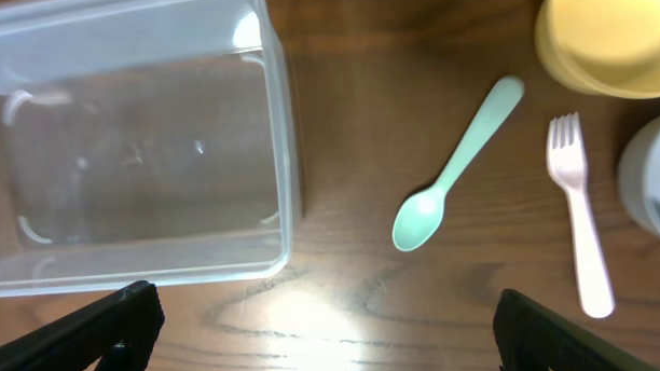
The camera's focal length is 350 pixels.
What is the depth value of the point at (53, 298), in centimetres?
33.6 cm

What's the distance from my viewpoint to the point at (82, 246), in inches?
12.9 in

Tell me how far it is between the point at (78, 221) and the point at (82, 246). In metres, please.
0.024 m

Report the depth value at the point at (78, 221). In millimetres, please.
327 mm

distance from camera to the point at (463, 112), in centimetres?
28.4 cm

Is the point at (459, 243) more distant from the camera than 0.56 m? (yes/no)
No

